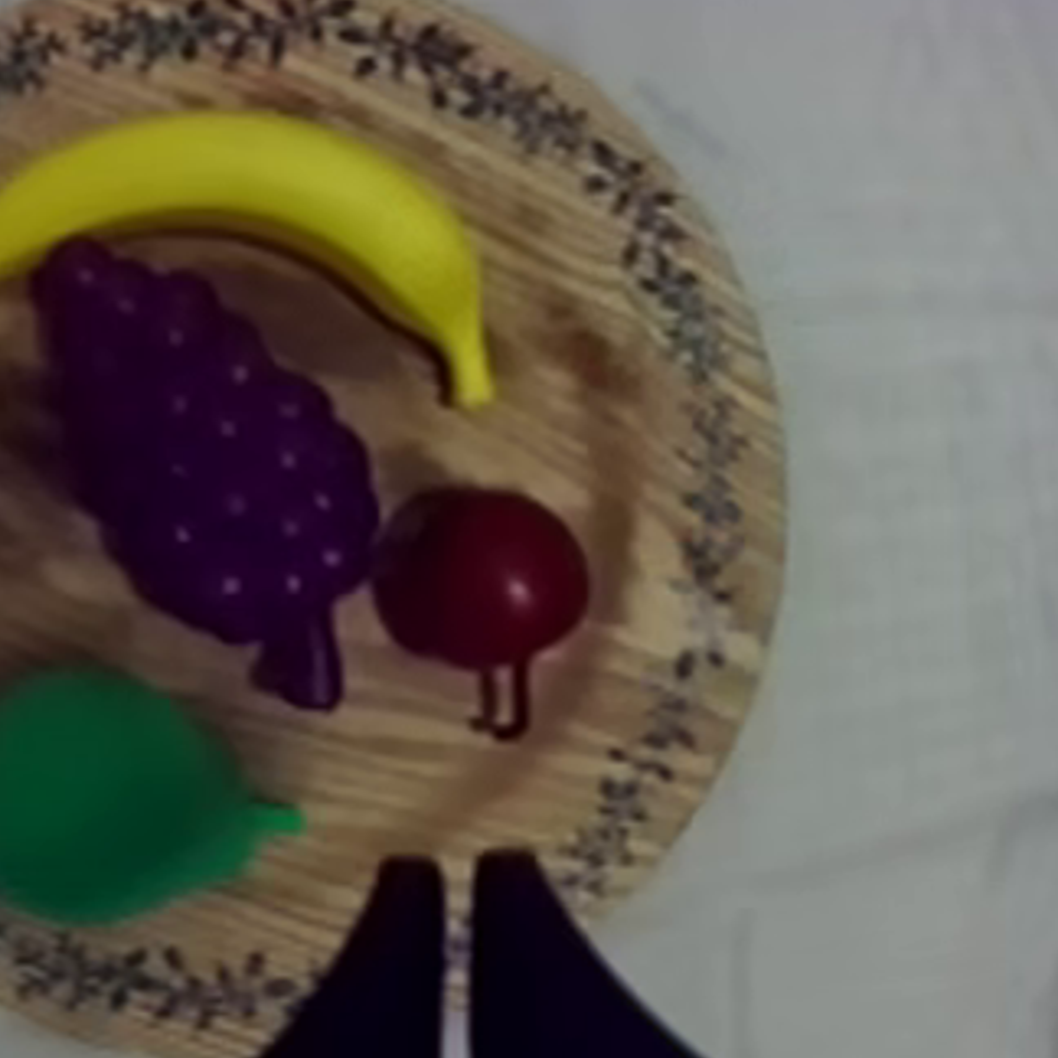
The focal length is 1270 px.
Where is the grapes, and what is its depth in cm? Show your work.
Pixel: (207, 462)
Edges: (117, 559), (291, 374)
Apparent size = √((291 - 117)² + (559 - 374)²) = 254 px
Real size ≈ 6.5 cm
Depth = focal length × real size / apparent size = 1270 × 6.5 / 254 = 32.5 cm
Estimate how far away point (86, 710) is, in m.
0.30
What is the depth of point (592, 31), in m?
0.38
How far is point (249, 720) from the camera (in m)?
0.36
